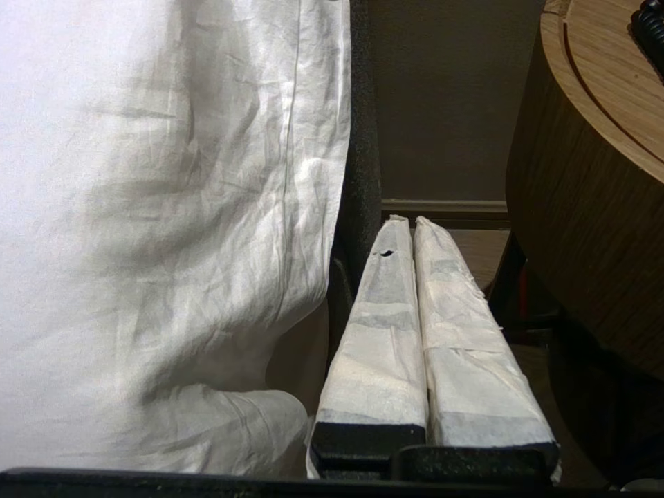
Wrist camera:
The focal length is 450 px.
Operator: Please report the distance between the lens and the round wooden table. It may not be in the frame, in which case answer "None".
Robot: 25.5 centimetres
Operator: Do you have the white bed linen in sight? Yes or no?
Robot: yes
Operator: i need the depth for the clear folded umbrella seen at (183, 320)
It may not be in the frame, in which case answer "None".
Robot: None
